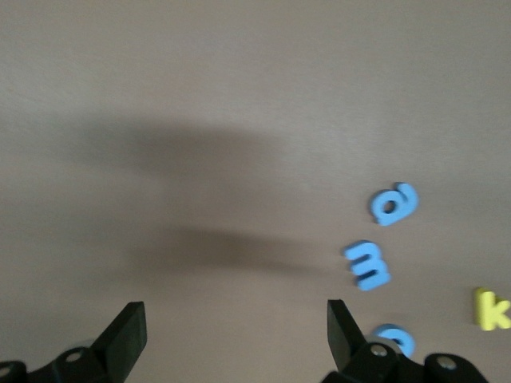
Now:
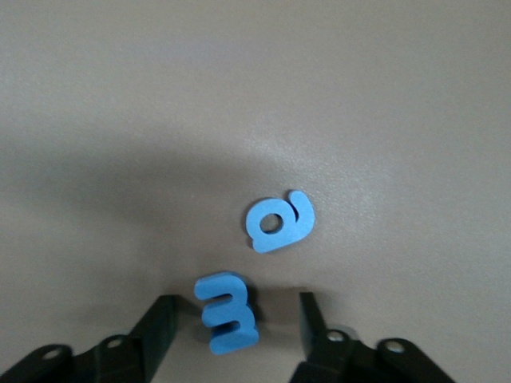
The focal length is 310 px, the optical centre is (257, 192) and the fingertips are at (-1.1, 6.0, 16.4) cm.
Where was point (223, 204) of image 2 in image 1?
[350, 195]
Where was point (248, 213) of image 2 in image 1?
[372, 201]
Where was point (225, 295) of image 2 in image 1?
[365, 255]
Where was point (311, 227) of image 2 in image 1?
[417, 206]
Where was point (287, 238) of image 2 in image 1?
[401, 214]
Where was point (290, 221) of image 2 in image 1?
[402, 204]
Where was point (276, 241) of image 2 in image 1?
[394, 217]
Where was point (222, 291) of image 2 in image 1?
[363, 253]
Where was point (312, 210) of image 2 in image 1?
[416, 194]
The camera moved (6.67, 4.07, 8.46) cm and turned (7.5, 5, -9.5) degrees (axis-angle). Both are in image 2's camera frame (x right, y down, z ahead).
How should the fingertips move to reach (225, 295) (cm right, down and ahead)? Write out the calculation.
Same point in image 1: (365, 255)
Lens distortion: small
Without the rotation = (365, 255) rotated by (-7.5, -5, 9.5) degrees = (324, 312)
Parallax in x = 324 - 225 = 99 px
Pixels from centre = 324 - 257 = 67 px
Depth = (focal length * move right - pixels from centre * move ahead) / parallax = (310 * 6.67 - 67 * 8.46) / 99 = (2067.7 - 566.82) / 99 = 1500.88 / 99 = 15.2 cm
Right of the camera = (x - centre x) * depth / focal length = (225 - 257) * 15.2 / 310 = -1.6 cm
Down from the camera = (y - centre y) * depth / focal length = (295 - 192) * 15.2 / 310 = 5.1 cm
Offset = (right, down, depth) - fingertips = (-1.6, 5.1, 15.2) - (-1.1, 6.0, 16.4) = (-0.5, -0.9, -1.2) cm
Would the fingertips close on that exact spot? maybe
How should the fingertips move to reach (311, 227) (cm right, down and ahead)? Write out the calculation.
Same point in image 1: (417, 206)
Lens distortion: small
Without the rotation = (417, 206) rotated by (-7.5, -5, 9.5) degrees = (379, 269)
Parallax in x = 379 - 311 = 68 px
Pixels from centre = 379 - 257 = 122 px
Depth = (focal length * move right - pixels from centre * move ahead) / parallax = (310 * 6.67 - 122 * 8.46) / 68 = (2067.7 - 1032.12) / 68 = 1035.58 / 68 = 15.2 cm
Right of the camera = (x - centre x) * depth / focal length = (311 - 257) * 15.2 / 310 = 2.6 cm
Down from the camera = (y - centre y) * depth / focal length = (227 - 192) * 15.2 / 310 = 1.7 cm
Offset = (right, down, depth) - fingertips = (2.6, 1.7, 15.2) - (-1.1, 6.0, 16.4) = (3.7, -4.3, -1.2) cm
Would the fingertips close on that exact spot? no
